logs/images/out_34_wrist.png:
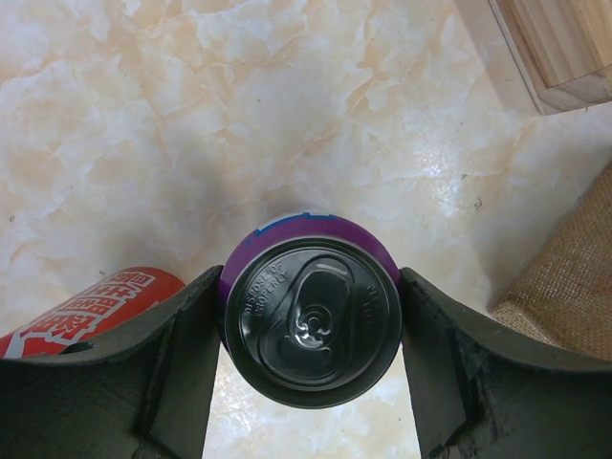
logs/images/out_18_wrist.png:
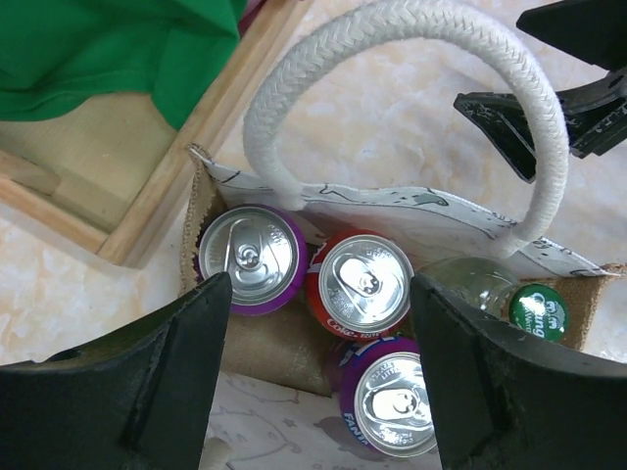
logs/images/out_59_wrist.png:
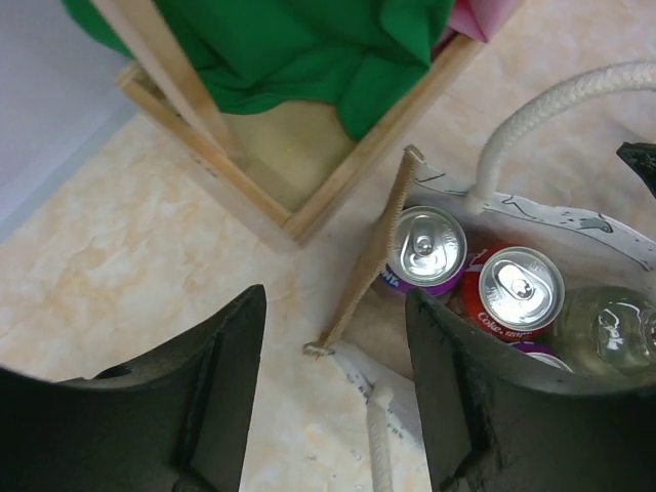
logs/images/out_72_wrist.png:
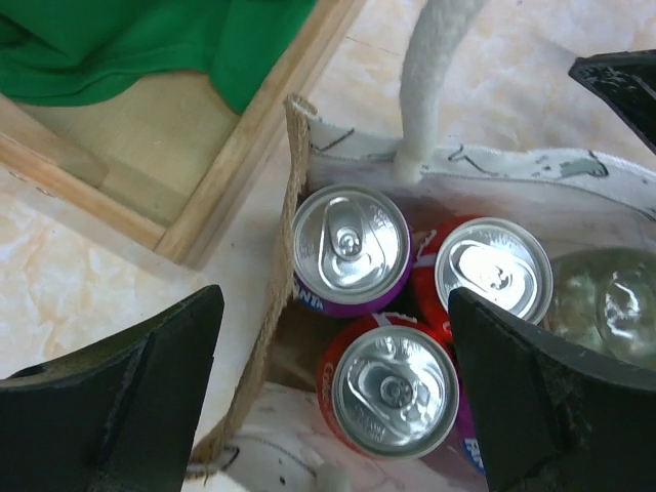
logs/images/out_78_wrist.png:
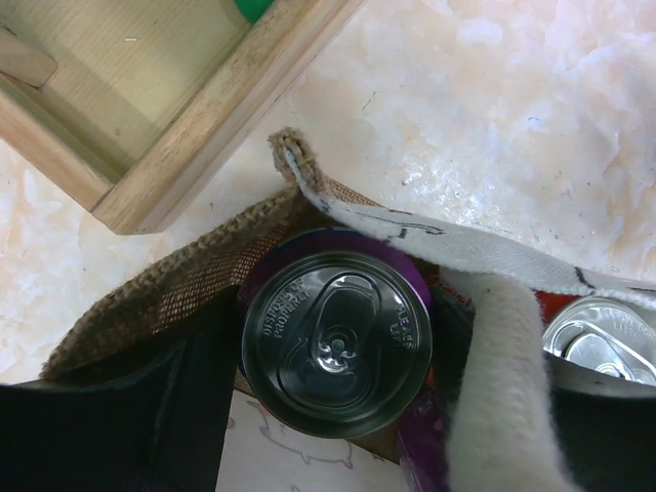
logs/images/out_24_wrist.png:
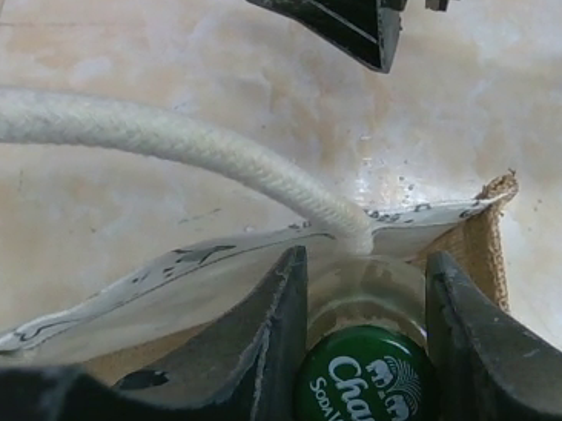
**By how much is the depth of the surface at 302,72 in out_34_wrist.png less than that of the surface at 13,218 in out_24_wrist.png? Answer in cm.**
13.4 cm

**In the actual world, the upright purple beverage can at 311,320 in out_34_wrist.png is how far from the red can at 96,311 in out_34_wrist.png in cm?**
9.3 cm

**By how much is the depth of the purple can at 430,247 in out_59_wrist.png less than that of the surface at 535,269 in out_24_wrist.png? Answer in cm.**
6.2 cm

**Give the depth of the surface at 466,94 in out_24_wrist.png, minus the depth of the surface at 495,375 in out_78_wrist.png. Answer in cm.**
28.4 cm

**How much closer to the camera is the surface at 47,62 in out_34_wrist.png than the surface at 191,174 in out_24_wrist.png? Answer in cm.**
14.4 cm

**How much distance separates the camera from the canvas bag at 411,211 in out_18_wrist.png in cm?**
20.9 cm

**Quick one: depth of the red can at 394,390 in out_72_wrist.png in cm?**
16.7 cm

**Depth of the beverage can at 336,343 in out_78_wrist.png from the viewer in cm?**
9.8 cm

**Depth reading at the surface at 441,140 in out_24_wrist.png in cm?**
34.4 cm

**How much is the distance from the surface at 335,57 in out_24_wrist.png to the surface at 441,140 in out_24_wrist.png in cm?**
8.1 cm

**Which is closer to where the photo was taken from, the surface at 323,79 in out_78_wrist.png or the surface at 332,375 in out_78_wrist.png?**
The surface at 332,375 in out_78_wrist.png

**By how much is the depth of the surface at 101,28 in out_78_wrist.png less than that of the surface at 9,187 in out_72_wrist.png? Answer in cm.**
8.2 cm

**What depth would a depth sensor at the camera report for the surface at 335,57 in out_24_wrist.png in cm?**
35.7 cm

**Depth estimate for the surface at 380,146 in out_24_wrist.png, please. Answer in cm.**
34.5 cm

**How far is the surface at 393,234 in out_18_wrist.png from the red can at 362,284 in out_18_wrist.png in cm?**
4.8 cm

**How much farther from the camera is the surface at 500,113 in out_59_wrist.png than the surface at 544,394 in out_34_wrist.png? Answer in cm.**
35.3 cm

